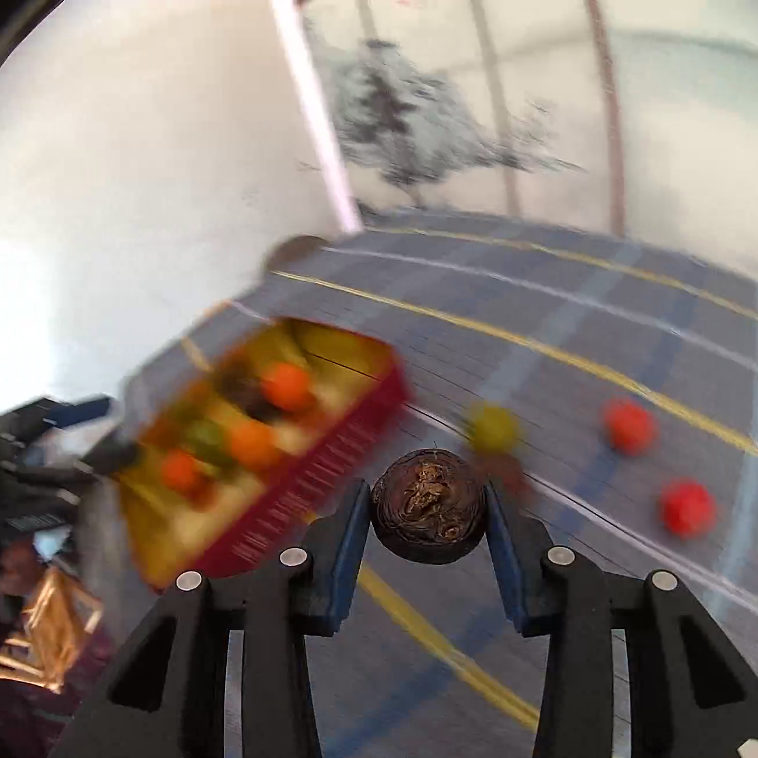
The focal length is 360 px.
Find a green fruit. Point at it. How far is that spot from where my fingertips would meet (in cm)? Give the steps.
Where the fingertips would meet: at (429, 497), depth ≈ 12.9 cm
Green fruit: at (491, 427), depth ≈ 21.1 cm
Ahead = object depth - fingertip depth = 21.1 - 12.9 = 8.2 cm
Right of the fingertips ≈ 3.8 cm
Down from the fingertips ≈ -1.9 cm
Total distance = sqrt(ahead^2 + right^2 + down^2) = sqrt(8.2^2 + 3.8^2 + (-1.9)^2) = 9.2 cm
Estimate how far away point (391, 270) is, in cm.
49.3
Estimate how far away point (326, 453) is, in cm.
22.1
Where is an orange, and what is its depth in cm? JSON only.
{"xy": [287, 382], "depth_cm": 29.0}
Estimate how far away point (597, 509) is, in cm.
18.4
